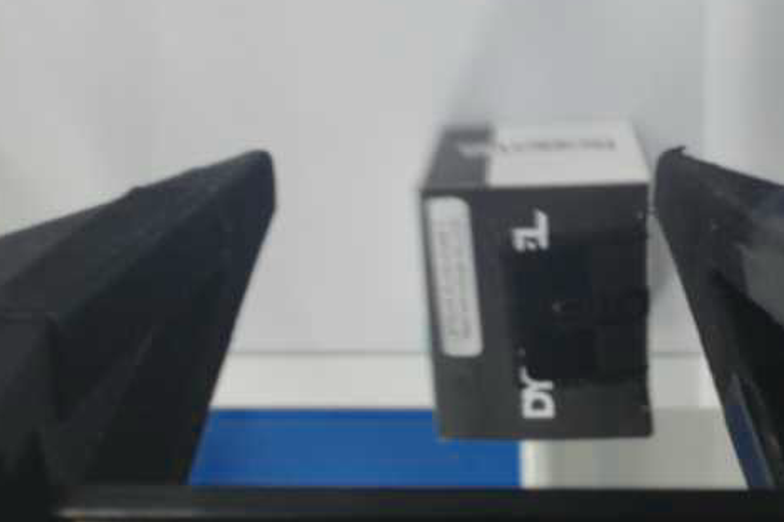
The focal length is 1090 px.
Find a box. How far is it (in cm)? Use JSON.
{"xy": [534, 212], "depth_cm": 22.3}
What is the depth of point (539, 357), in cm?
23.2
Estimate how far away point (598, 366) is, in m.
0.232
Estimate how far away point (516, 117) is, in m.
0.271
